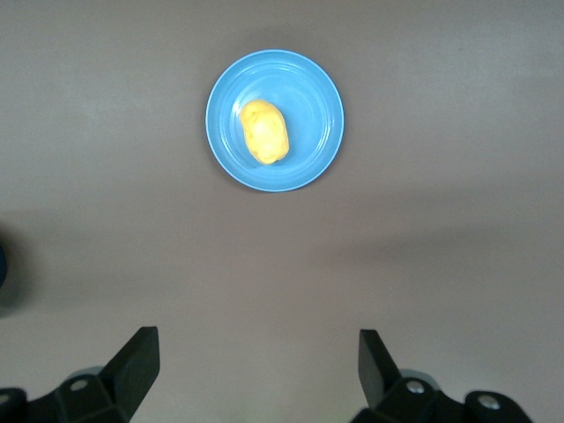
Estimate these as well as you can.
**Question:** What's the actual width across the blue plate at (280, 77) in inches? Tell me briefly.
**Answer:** Roughly 7.8 inches.

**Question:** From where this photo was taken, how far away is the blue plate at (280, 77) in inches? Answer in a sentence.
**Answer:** I'd say 19.4 inches.

